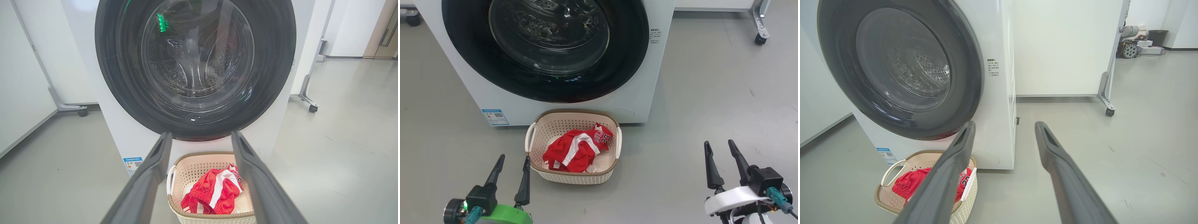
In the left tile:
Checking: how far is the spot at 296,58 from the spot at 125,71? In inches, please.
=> Best guess: 18.5 inches.
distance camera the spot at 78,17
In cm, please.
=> 33.7 centimeters from the camera.
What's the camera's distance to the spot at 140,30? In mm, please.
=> 372 millimeters or so.
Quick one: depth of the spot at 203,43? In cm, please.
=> Depth: 42.1 centimeters.
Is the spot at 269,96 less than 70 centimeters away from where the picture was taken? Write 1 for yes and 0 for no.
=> 1
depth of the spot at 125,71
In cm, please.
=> About 38.7 centimeters from the camera.
